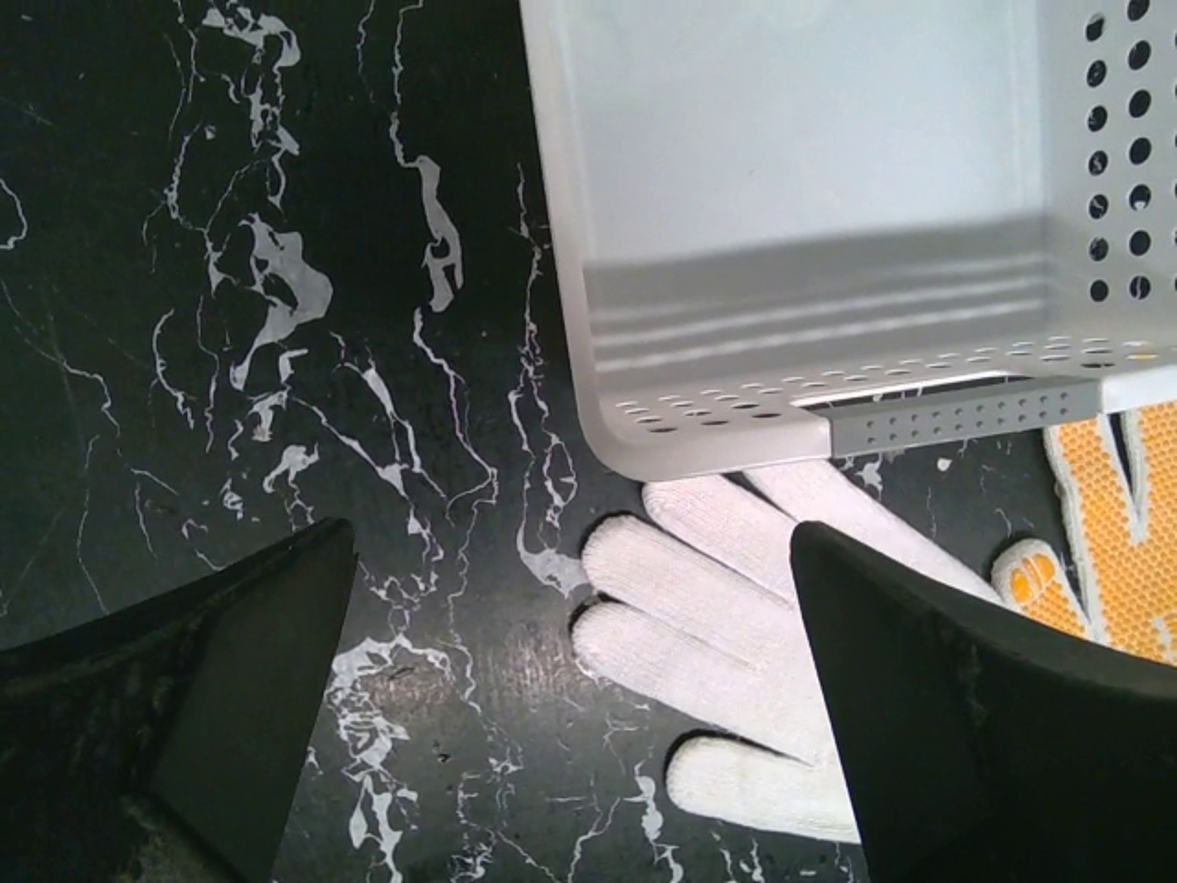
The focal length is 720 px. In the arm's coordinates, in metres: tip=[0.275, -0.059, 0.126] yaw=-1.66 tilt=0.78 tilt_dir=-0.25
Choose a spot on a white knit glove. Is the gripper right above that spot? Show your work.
White knit glove: pixel (705, 633)
Spot straight below the gripper: (524, 466)
Gap right in the picture ≈ 0.068 m
Gap up in the picture ≈ -0.065 m
Picture right, in the arm's axes = (cos(yaw), sin(yaw)) = (cos(-1.66), sin(-1.66)) = (-0.089, -0.996)
Picture up, in the arm's axes = (-sin(yaw), cos(yaw)) = (0.996, -0.089)
Move = gap right × picture right + gap up × picture up = 0.068 × (-0.089, -0.996) + (-0.065) × (0.996, -0.089) = (-0.071, -0.062) m
Goal = tip + move = (0.275, -0.059) + (-0.071, -0.062) = (0.204, -0.121) m
Distance to move = √((-0.071)² + (-0.062)²) = 0.094 m
Lined up (within 0.02 m)? 0.094 ≥ 0.02, so no
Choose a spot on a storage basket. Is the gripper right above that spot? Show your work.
Storage basket: pixel (832, 210)
Spot straight below the gripper: (524, 466)
Gap right in the picture ≈ 0.112 m
Gap up in the picture ≈ 0.093 m
Picture right, in the arm's axes = (cos(yaw), sin(yaw)) = (cos(-1.66), sin(-1.66)) = (-0.089, -0.996)
Picture up, in the arm's axes = (-sin(yaw), cos(yaw)) = (0.996, -0.089)
Move = gap right × picture right + gap up × picture up = 0.112 × (-0.089, -0.996) + 0.093 × (0.996, -0.089) = (0.083, -0.120) m
Goal = tip + move = (0.275, -0.059) + (0.083, -0.120) = (0.358, -0.179) m
Distance to move = √(0.083² + (-0.120)²) = 0.146 m
Lined up (within 0.02 m)? 0.146 ≥ 0.02, so no
